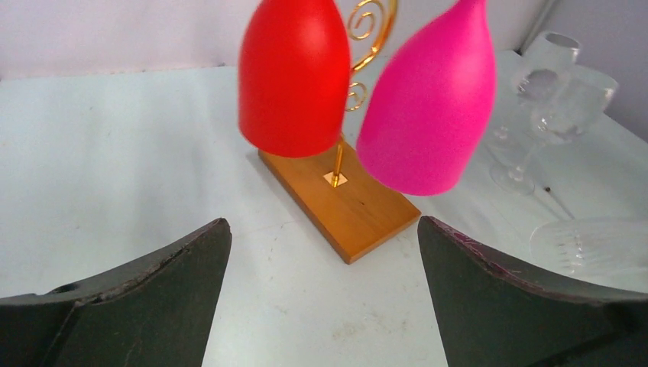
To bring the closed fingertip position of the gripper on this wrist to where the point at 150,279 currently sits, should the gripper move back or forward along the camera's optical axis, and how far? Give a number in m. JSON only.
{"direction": "back", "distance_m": 0.067}

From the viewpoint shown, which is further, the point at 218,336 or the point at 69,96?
the point at 69,96

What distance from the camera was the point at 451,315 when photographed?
0.358ft

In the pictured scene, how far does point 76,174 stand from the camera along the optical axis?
16.53 inches

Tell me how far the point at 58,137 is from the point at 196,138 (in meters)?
0.187

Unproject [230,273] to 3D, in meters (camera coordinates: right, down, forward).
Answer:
(-0.104, 0.097, 0.356)

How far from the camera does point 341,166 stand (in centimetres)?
43.0

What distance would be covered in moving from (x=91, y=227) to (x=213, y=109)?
25.7cm

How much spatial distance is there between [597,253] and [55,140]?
2.484 feet

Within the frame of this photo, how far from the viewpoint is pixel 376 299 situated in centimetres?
35.5

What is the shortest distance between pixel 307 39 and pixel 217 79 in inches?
18.73

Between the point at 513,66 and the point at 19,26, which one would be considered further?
the point at 513,66

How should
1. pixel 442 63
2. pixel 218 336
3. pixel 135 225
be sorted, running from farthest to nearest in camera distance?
pixel 135 225
pixel 218 336
pixel 442 63

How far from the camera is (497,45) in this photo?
2.902ft

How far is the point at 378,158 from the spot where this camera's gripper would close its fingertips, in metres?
0.093

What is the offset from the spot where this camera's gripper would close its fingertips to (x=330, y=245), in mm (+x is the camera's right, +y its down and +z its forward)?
(7, 55, 245)

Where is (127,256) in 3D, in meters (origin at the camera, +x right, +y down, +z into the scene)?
(-0.216, 0.078, 0.354)

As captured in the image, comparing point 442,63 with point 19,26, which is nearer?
point 442,63

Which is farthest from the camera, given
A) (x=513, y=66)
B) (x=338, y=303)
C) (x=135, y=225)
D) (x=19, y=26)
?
(x=513, y=66)

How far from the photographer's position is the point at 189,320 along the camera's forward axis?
0.105m

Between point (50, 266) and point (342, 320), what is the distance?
307 millimetres

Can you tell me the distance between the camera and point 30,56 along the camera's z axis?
0.543 metres

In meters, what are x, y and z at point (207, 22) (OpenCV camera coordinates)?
(-0.218, -0.296, 0.598)

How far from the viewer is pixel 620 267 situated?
16.67 inches

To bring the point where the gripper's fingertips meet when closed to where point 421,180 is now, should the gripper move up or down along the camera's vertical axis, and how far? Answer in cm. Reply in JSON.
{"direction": "up", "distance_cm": 2.1}

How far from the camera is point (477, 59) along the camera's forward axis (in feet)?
0.583

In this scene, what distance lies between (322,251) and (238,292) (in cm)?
10.4
